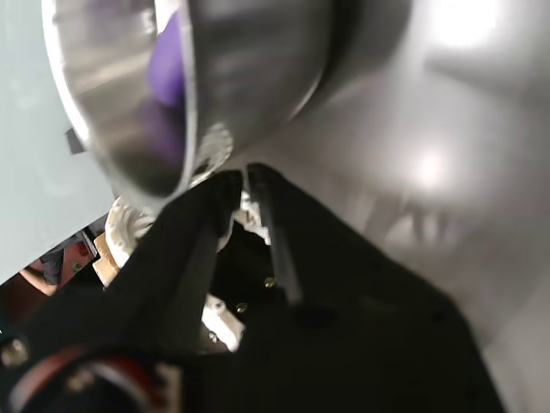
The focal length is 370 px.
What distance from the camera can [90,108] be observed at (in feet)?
0.822

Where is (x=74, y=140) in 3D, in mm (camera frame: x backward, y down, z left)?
(-464, -97, 273)

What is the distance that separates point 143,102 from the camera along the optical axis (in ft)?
0.873

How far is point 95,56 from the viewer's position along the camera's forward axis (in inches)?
9.78

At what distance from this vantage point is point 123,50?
0.258m

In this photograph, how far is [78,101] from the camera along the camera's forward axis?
0.812 ft

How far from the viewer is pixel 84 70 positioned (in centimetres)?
24.7

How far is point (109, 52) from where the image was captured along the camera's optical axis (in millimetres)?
253

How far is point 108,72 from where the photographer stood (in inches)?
10.09

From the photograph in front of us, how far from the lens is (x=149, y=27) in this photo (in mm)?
262
